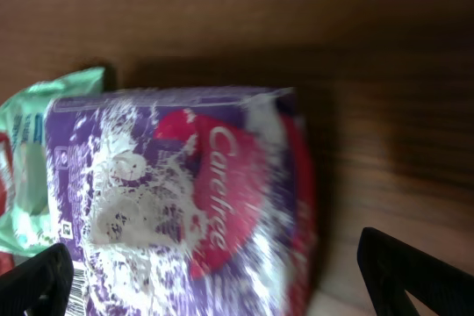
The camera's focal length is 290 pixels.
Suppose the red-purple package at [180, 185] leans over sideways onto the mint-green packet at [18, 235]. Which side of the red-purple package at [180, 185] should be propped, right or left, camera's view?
left
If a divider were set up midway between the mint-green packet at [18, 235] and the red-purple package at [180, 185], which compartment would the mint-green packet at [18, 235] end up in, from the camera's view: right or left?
left
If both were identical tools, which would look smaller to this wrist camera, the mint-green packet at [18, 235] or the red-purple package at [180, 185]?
the mint-green packet
